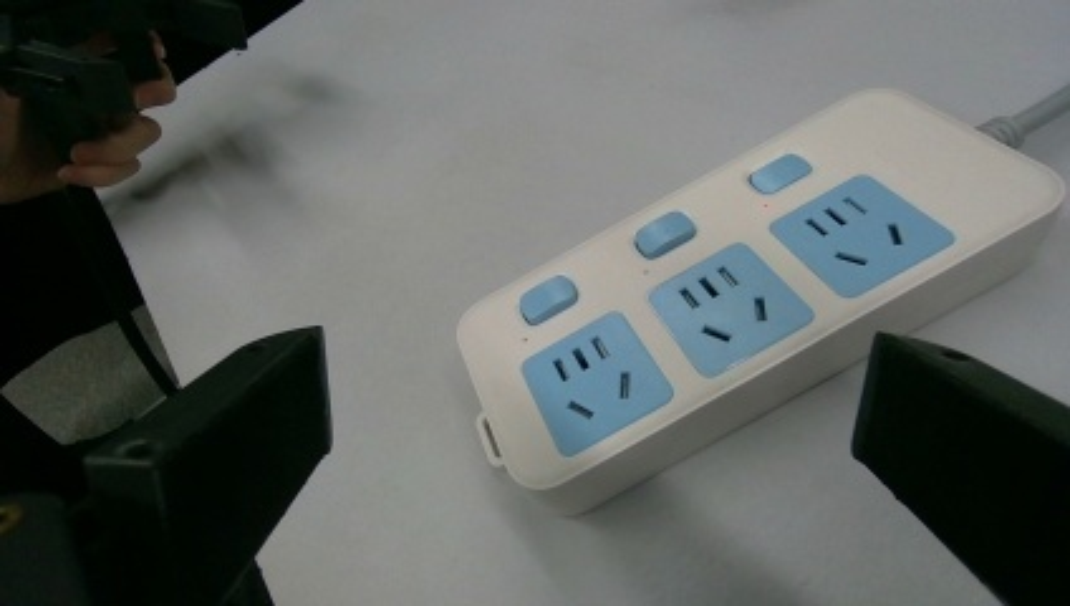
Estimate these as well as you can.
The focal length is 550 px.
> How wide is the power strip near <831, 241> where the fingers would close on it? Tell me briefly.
The true width of the power strip near <831, 241> is 7.2 cm.
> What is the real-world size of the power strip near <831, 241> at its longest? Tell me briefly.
The physical length of the power strip near <831, 241> comes to roughly 17.6 cm.
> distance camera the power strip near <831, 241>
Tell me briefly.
Seen from the camera, the power strip near <831, 241> lies at a depth of 15.2 cm.
